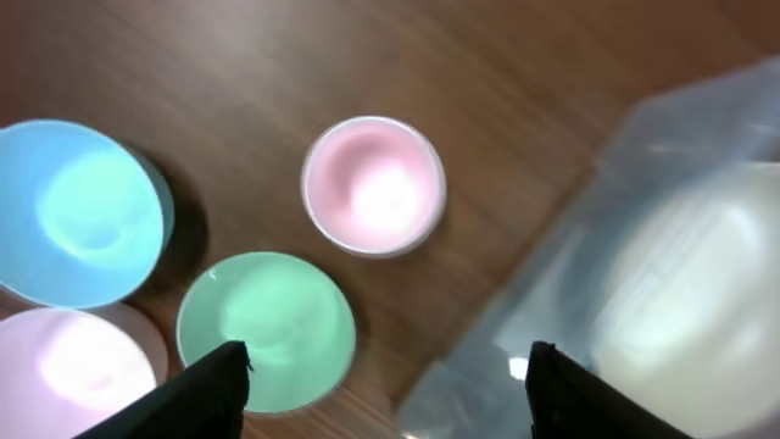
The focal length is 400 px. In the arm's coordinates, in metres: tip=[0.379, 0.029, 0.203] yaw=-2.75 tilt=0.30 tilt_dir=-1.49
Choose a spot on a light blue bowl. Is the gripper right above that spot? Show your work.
Light blue bowl: pixel (85, 193)
Going straight down, the gripper lands at: (367, 237)
Gap right in the image: about -0.198 m
Gap up in the image: about 0.018 m
Image right, in the arm's axes = (cos(yaw), sin(yaw)) = (cos(-2.75), sin(-2.75)) = (-0.924, -0.382)
Image up, in the arm's axes = (-sin(yaw), cos(yaw)) = (0.382, -0.924)
Move = gap right * image right + gap up * image up = -0.198 * (-0.924, -0.382) + 0.018 * (0.382, -0.924) = (0.190, 0.059) m
New position = tip + move = (0.379, 0.029) + (0.190, 0.059) = (0.569, 0.088) m
Length of the move = sqrt(0.190^2 + 0.059^2) = 0.199 m
Lined up (within 0.02 m)? 0.199 >= 0.02, so no
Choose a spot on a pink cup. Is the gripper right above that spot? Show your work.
Pink cup: pixel (372, 178)
Going straight down, the gripper lands at: (367, 237)
Gap right in the image: about 0.006 m
Gap up in the image: about 0.030 m
Image right, in the arm's axes = (cos(yaw), sin(yaw)) = (cos(-2.75), sin(-2.75)) = (-0.924, -0.382)
Image up, in the arm's axes = (-sin(yaw), cos(yaw)) = (0.382, -0.924)
Move = gap right * image right + gap up * image up = 0.006 * (-0.924, -0.382) + 0.030 * (0.382, -0.924) = (0.006, -0.030) m
New position = tip + move = (0.379, 0.029) + (0.006, -0.030) = (0.385, -0.001) m
Length of the move = sqrt(0.006^2 + (-0.030)^2) = 0.031 m
Lined up (within 0.02 m)? 0.031 >= 0.02, so no
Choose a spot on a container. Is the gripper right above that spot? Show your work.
Container: pixel (263, 300)
Going straight down, the gripper lands at: (367, 237)
Gap right in the image: about -0.078 m
Gap up in the image: about -0.065 m
Image right, in the arm's axes = (cos(yaw), sin(yaw)) = (cos(-2.75), sin(-2.75)) = (-0.924, -0.382)
Image up, in the arm's axes = (-sin(yaw), cos(yaw)) = (0.382, -0.924)
Move = gap right * image right + gap up * image up = -0.078 * (-0.924, -0.382) + (-0.065) * (0.382, -0.924) = (0.047, 0.090) m
New position = tip + move = (0.379, 0.029) + (0.047, 0.090) = (0.426, 0.119) m
Length of the move = sqrt(0.047^2 + 0.090^2) = 0.102 m
Lined up (within 0.02 m)? 0.102 >= 0.02, so no
